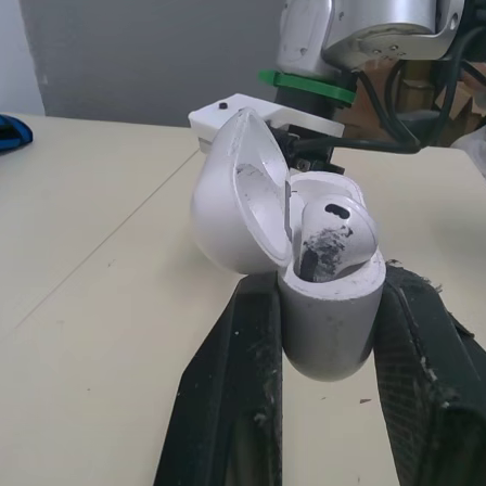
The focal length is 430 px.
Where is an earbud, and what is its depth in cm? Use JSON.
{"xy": [340, 231], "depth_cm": 7.6}
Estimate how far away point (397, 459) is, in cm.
7.4
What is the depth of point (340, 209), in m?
0.078
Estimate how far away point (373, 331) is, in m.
0.080
